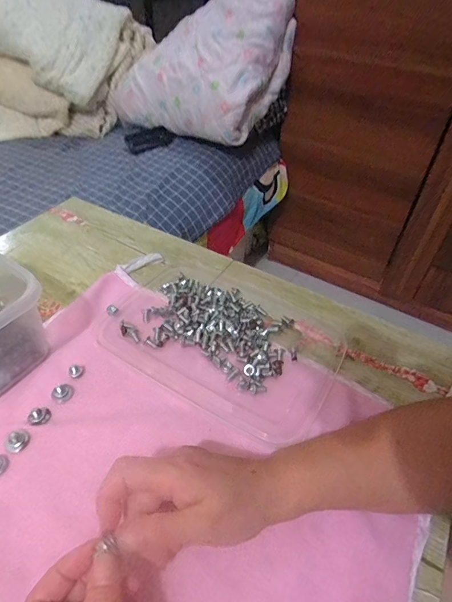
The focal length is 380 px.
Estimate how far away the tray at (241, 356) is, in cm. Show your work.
Edge pixels: (128, 297), (339, 425)
Actual size ≈ 26.1 cm
Apparent size = sqrt((339 - 128)^2 + (425 - 297)^2) = 247 px
Depth = focal length * actual size / apparent size = 380 * 26.1 / 247 = 40.2 cm
